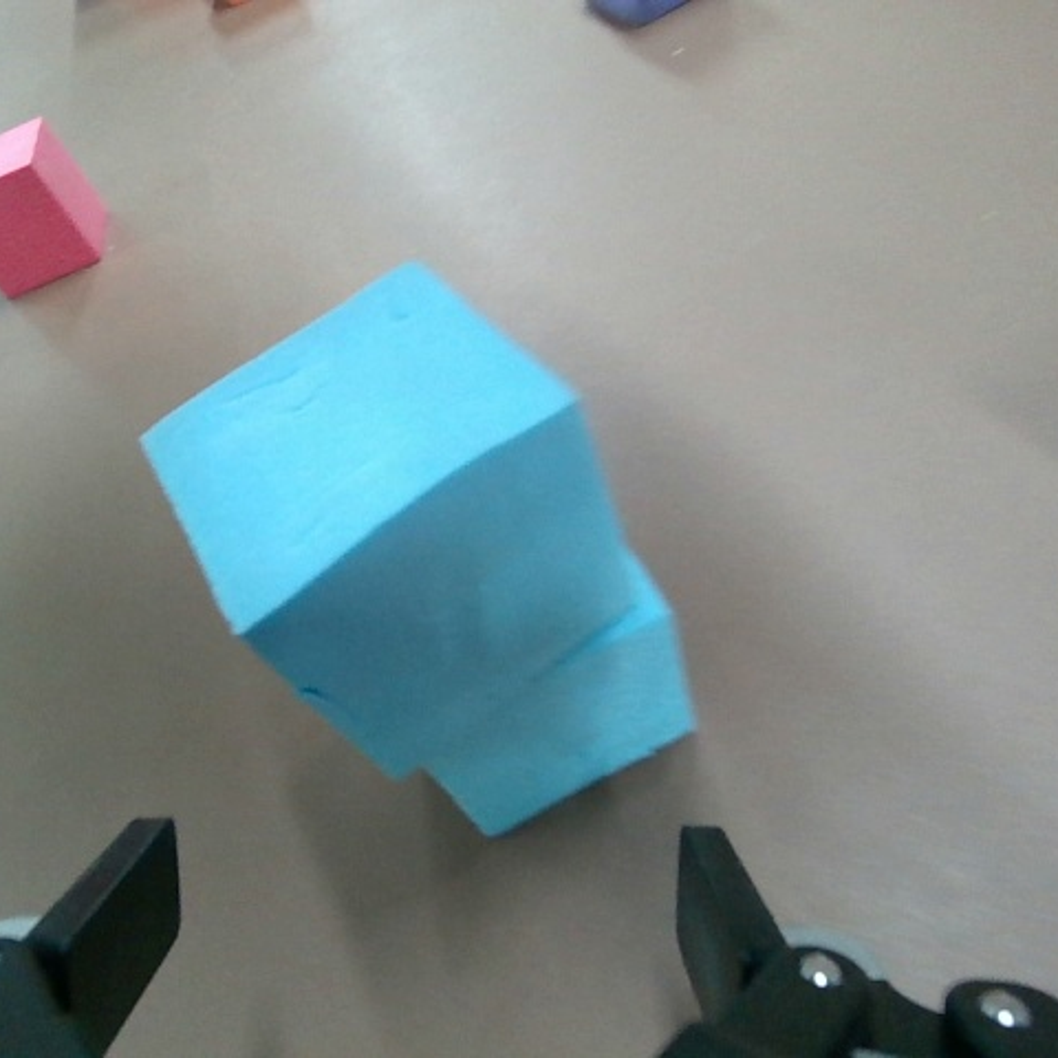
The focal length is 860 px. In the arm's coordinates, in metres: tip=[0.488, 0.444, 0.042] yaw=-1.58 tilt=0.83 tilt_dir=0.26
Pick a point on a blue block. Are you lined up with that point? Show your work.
Blue block: pixel (607, 706)
Where the gripper would land if lowered straight down: (511, 915)
Offset right in the picture ≈ 0.034 m
Offset up in the picture ≈ 0.033 m
Picture right, in the arm's axes = (cos(yaw), sin(yaw)) = (cos(-1.58), sin(-1.58)) = (-0.009, -1.000)
Picture up, in the arm's axes = (-sin(yaw), cos(yaw)) = (1.000, -0.009)
Move = offset right * picture right + offset up * picture up = 0.034 * (-0.009, -1.000) + 0.033 * (1.000, -0.009) = (0.033, -0.034) m
Goal = tip + move = (0.488, 0.444) + (0.033, -0.034) = (0.521, 0.410) m
Distance to move = sqrt(0.033^2 + (-0.034)^2) = 0.047 m
Lined up (within 0.02 m)? 0.047 >= 0.02, so no
